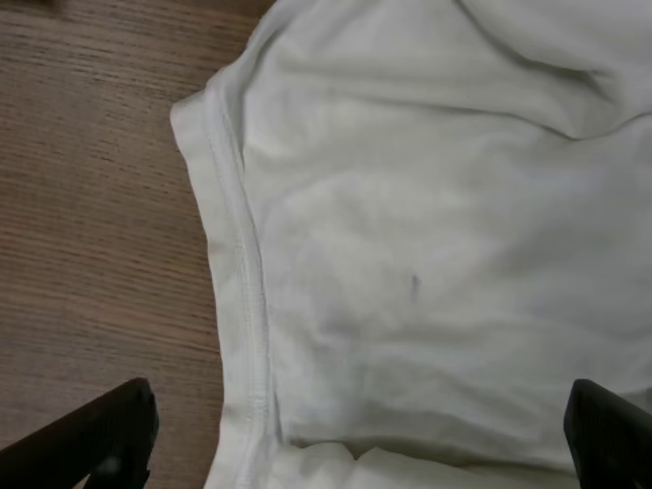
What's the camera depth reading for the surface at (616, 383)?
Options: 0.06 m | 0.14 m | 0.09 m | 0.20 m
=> 0.20 m
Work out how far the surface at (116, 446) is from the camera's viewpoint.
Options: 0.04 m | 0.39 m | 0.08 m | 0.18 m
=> 0.08 m
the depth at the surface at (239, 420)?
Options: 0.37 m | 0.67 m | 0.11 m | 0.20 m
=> 0.20 m
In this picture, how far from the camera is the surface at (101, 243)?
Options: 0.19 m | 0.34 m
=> 0.19 m
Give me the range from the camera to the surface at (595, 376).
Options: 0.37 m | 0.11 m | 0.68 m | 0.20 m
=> 0.20 m
